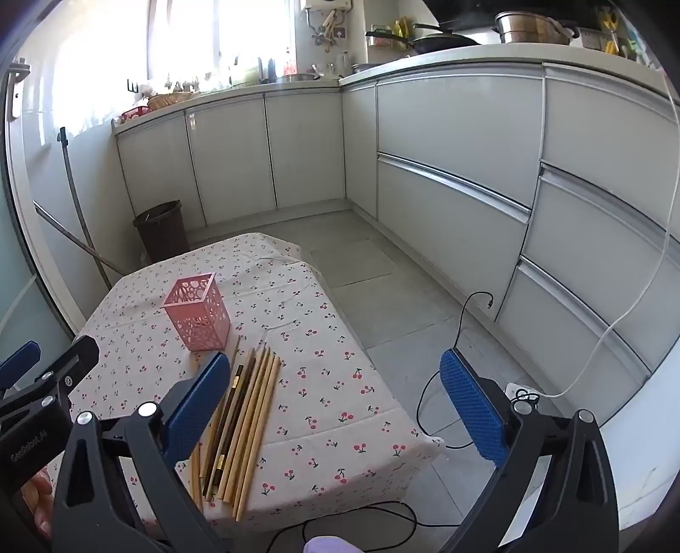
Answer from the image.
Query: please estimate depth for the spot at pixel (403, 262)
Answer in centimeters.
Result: 105.4 cm
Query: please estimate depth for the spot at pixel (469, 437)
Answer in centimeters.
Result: 45.6 cm
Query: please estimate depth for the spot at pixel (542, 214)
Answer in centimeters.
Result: 40.3 cm
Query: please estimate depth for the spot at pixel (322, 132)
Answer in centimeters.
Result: 122.3 cm
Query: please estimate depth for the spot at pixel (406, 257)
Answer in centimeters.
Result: 108.6 cm
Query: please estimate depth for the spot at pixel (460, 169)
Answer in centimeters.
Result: 60.4 cm
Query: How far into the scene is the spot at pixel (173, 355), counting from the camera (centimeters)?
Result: 36.8 cm
